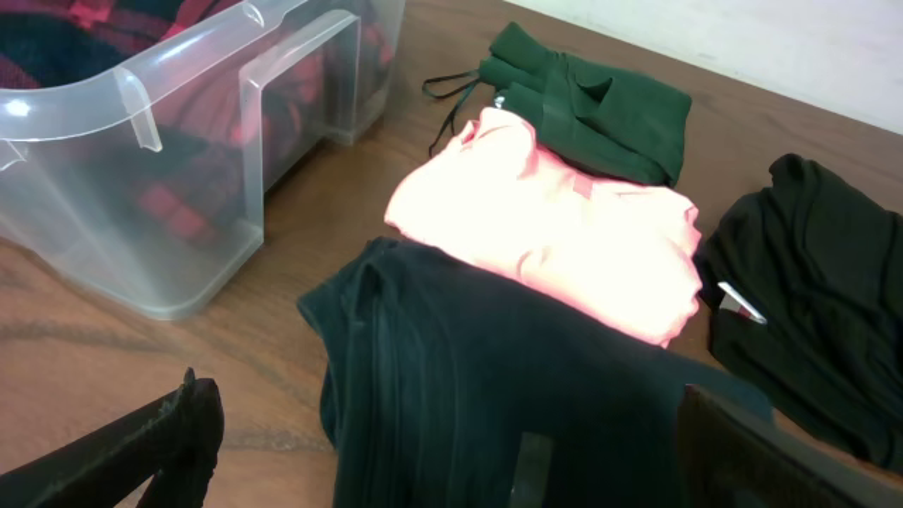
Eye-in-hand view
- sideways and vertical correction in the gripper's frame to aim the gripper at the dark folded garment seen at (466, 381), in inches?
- Right 0.3in, then down 1.9in
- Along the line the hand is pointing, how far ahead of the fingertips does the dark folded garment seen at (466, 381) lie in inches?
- 2.7in
